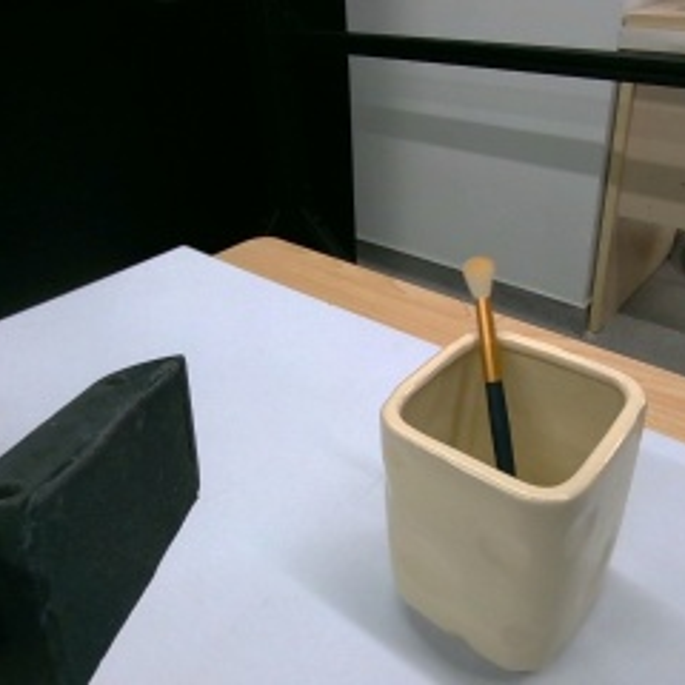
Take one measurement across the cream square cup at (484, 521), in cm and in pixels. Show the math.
True size ≈ 12.3 cm
Endpoints: (449, 633), (540, 344)
Size in pixels = sqrt((540 - 449)^2 + (633 - 344)^2) = 303 px
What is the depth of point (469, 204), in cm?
164.3
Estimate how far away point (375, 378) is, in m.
0.42
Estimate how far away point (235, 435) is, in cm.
37.8
